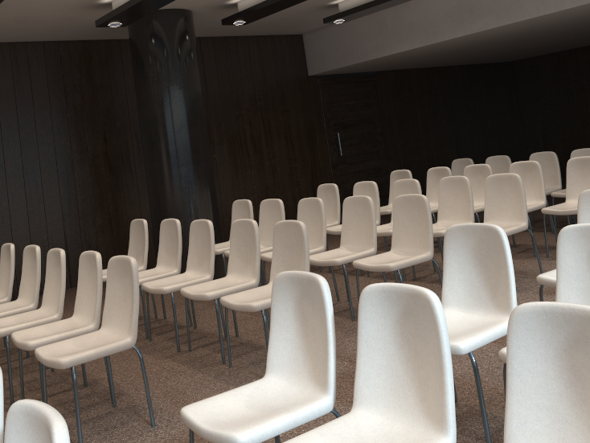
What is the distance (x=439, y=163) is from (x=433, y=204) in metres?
4.76

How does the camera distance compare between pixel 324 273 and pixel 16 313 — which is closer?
pixel 16 313

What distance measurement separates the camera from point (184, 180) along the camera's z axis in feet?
26.2

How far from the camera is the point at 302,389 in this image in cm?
292

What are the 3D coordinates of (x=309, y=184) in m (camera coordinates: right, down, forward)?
(0.22, -0.59, 11.29)

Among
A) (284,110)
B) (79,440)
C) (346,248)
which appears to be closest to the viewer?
(79,440)

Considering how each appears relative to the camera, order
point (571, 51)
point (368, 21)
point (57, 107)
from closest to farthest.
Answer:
point (57, 107) → point (368, 21) → point (571, 51)

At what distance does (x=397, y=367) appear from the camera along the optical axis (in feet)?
8.33

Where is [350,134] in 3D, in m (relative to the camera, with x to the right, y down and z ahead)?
(0.93, -1.45, 11.86)

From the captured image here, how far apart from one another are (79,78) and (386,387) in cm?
751

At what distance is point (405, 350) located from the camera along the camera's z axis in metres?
2.52

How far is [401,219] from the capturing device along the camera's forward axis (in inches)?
225

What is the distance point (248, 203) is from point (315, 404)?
15.7ft

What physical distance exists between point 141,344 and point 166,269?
758 millimetres

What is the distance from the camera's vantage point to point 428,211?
5.44 m

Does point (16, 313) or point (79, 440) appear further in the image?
point (16, 313)

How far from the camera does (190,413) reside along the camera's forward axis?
281cm

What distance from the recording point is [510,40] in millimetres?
10204

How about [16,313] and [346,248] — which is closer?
[16,313]

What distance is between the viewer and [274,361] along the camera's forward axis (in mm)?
3080

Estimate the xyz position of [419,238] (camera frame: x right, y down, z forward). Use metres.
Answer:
(0.95, 0.12, 5.57)

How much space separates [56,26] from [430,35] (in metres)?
4.79

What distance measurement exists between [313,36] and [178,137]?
13.1ft
